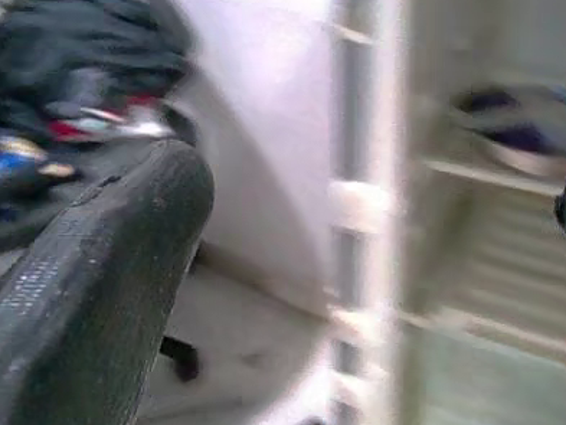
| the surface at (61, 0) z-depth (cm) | 89.1 |
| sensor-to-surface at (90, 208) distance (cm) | 7.7 |
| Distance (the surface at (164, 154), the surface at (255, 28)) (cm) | 91.1 |
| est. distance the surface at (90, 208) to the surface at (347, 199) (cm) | 36.7 |
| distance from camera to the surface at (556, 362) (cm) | 51.1 |
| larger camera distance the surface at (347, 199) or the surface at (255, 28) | surface at (255, 28) |
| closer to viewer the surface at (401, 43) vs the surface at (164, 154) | surface at (164, 154) |
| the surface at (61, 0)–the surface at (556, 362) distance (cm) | 82.6 |
